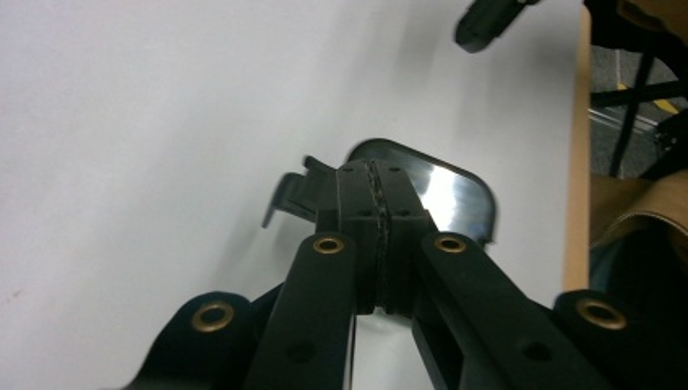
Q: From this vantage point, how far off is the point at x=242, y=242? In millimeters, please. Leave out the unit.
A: 220
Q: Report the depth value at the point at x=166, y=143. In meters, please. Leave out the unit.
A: 0.236
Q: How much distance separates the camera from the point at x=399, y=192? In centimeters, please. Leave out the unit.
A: 9.4
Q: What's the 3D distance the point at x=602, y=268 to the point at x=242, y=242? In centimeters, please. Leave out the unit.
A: 32.1
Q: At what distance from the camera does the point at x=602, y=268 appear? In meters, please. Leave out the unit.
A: 0.322
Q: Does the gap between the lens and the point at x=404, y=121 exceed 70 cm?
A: no
